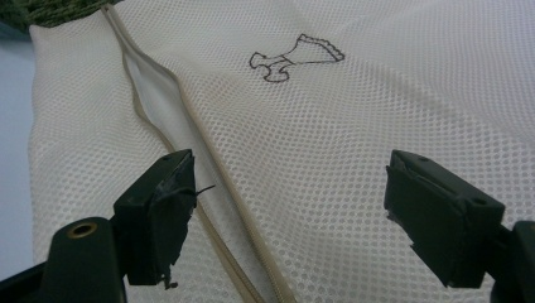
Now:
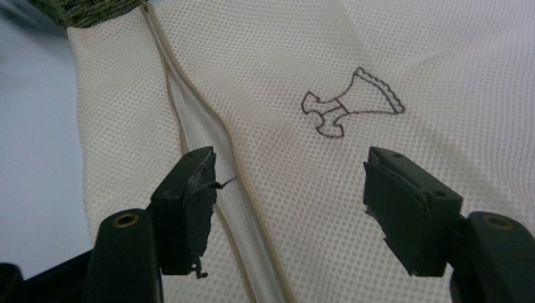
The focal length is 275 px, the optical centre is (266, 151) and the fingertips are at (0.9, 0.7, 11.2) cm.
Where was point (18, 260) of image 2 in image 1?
out of view
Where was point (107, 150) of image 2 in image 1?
[59, 112]
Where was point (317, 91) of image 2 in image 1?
[263, 51]
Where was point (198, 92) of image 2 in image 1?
[153, 60]
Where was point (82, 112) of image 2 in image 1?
[38, 86]
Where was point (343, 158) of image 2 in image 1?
[290, 95]
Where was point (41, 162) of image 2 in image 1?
out of view
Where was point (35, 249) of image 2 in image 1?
out of view
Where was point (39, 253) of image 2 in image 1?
out of view
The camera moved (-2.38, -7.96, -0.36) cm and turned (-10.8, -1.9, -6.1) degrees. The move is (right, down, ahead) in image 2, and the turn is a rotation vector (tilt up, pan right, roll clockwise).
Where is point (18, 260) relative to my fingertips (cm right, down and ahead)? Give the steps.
Match in image 1: out of view, so can't triangulate
Depth: about 16.9 cm
Right of the camera: about -15.4 cm
Down from the camera: about 6.8 cm
From the fingertips = (right, down, depth) - fingertips = (-15.4, 6.8, 16.9) - (0.9, 0.7, 11.2) = (-16.3, 6.1, 5.7) cm
Between the fingers? no
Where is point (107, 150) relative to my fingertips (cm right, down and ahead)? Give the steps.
Match in image 1: (59, 112)
Lens distortion: small
Without the rotation = (59, 112) rotated by (10.8, 1.9, 6.1) degrees = (71, 36)
Parallax in y = 36 - 150 = -114 px
Pixels from centre = 36 - 151 = -115 px
Depth = (focal length * move down - pixels from centre * move ahead) / parallax = (275 * (-7.96) - (-115) * (-0.36)) / (-114) = (-2189 - 41.4) / (-114) = -2230.4 / (-114) = 19.6 cm
Right of the camera = (x - centre x) * depth / focal length = (107 - 266) * 19.6 / 275 = -11.3 cm
Down from the camera = (y - centre y) * depth / focal length = (150 - 151) * 19.6 / 275 = -0.1 cm
From the fingertips = (right, down, depth) - fingertips = (-11.3, -0.1, 19.6) - (0.9, 0.7, 11.2) = (-12.2, -0.8, 8.4) cm
Between the fingers? no
